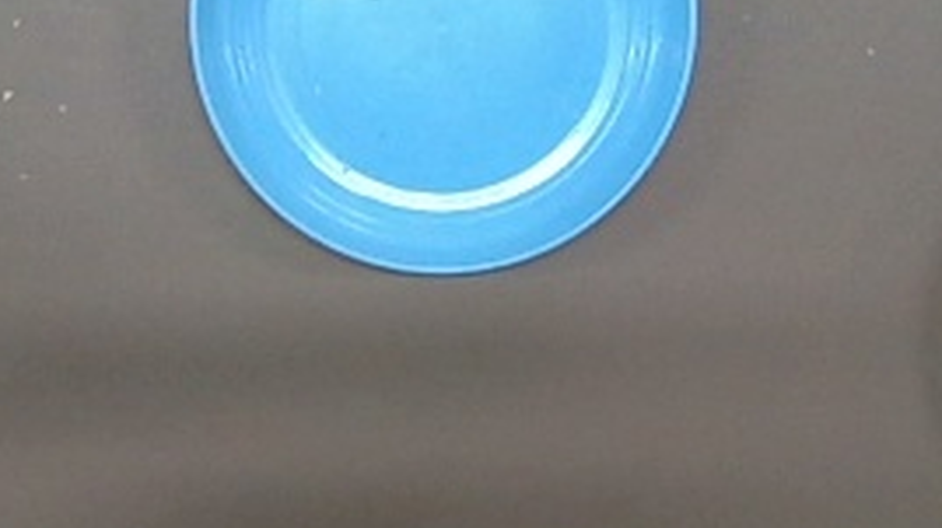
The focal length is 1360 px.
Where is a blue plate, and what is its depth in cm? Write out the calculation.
Position in the image: (439, 19)
Edge pixels: (190, 17), (695, 17)
Size in the image = 695 - 190 = 505 px
True size ≈ 19.8 cm
Distance from the camera = focal length · true size / size in the image = 1360 · 19.8 / 505 = 53.3 cm
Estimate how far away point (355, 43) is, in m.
0.549
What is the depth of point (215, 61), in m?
0.538
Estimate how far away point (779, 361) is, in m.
0.576
